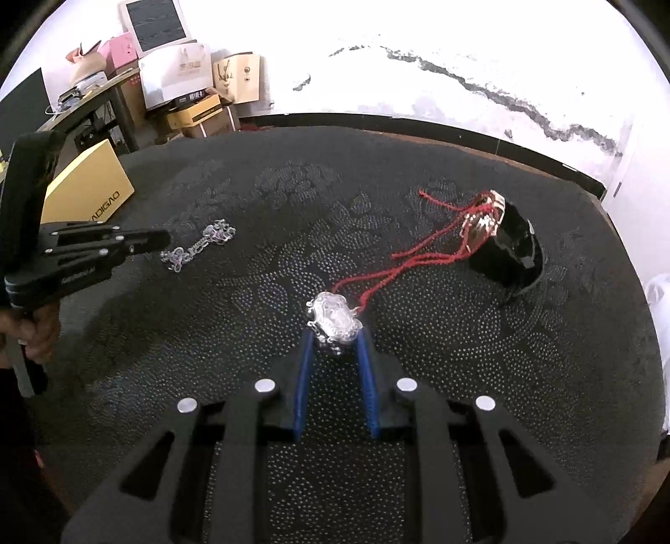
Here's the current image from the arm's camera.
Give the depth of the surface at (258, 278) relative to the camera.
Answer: 17.8 cm.
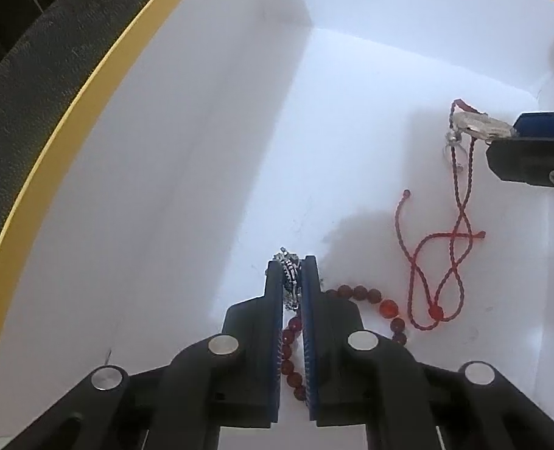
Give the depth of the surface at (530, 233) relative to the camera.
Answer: 19.9 cm.
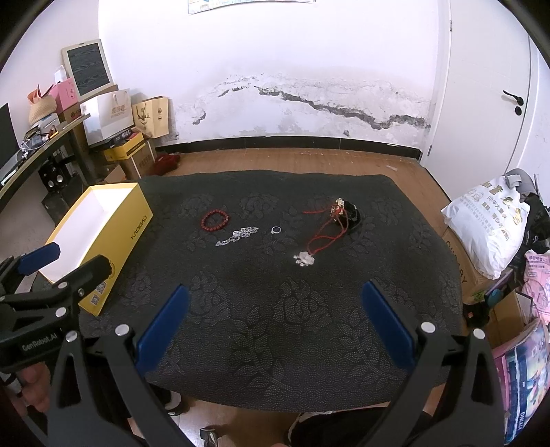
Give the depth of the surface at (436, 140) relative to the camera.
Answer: 128.6 cm.
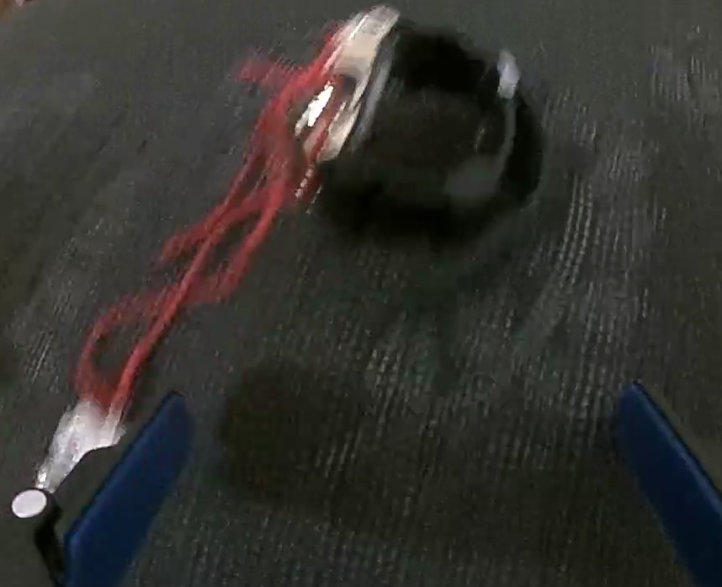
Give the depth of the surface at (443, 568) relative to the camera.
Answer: 10.4 cm.
